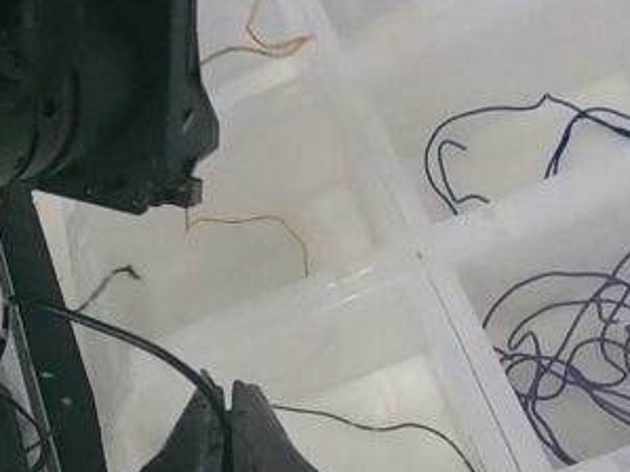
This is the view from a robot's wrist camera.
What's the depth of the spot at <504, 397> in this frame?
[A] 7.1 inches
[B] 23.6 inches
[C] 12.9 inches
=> C
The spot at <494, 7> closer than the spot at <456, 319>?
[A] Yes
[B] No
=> B
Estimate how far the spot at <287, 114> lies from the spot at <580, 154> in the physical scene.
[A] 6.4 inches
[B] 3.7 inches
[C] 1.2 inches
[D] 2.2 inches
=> A
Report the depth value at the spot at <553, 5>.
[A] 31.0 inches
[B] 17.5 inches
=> B
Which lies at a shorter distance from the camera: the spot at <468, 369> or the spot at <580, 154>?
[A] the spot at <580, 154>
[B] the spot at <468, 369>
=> B
